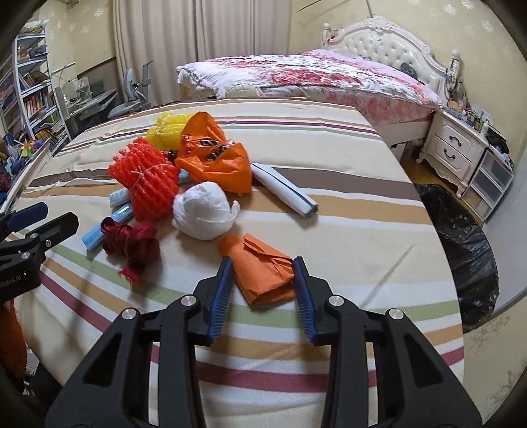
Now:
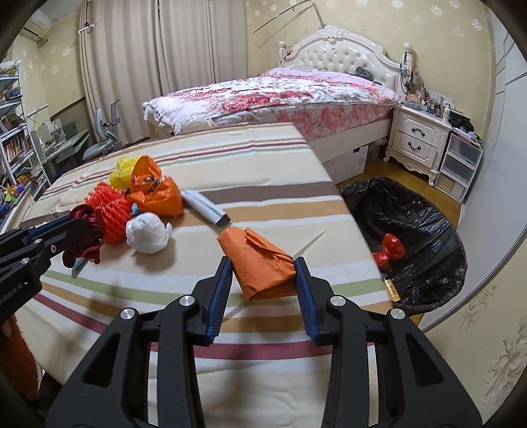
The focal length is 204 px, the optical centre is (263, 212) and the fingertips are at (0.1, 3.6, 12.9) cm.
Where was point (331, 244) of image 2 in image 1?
[421, 258]
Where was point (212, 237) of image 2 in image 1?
[295, 230]
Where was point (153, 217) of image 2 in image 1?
[216, 187]
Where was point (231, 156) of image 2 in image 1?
[298, 131]
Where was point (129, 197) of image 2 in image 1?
[179, 162]
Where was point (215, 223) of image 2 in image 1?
[302, 212]
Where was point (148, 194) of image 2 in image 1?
[206, 162]
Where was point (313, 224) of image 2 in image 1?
[403, 232]
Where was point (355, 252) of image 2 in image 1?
[441, 269]
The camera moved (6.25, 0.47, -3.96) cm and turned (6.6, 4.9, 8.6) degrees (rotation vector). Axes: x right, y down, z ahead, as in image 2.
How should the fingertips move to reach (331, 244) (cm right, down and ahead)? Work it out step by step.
In image 1: (421, 258)
Lens distortion: too large to triangulate
Depth ~ 17.2 cm
Right of the camera ~ 6.0 cm
Down from the camera ~ 2.8 cm
Offset = (right, down, depth) - fingertips = (6.0, 2.8, 17.2) - (0.1, 3.6, 12.9) = (5.9, -0.8, 4.3) cm
Would closing now pinch that exact spot? no
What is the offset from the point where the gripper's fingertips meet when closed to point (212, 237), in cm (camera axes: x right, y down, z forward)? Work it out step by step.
In image 1: (295, 230)
Lens distortion: small
With the camera's turn undone = (295, 230) rotated by (-6.6, -4.9, -8.6) degrees = (282, 250)
Parallax in x = 282 - 212 = 70 px
Pixels from centre = 282 - 263 = 19 px
Depth = (focal length * move right - pixels from centre * move ahead) / parallax = (204 * 6.25 - 19 * (-3.96)) / 70 = (1275 - (-75.24)) / 70 = 1350.24 / 70 = 19.3 cm
Right of the camera ~ -5.0 cm
Down from the camera ~ 2.4 cm
Offset = (right, down, depth) - fingertips = (-5.0, 2.4, 19.3) - (0.1, 3.6, 12.9) = (-5.1, -1.2, 6.4) cm
Would closing now pinch that exact spot? no
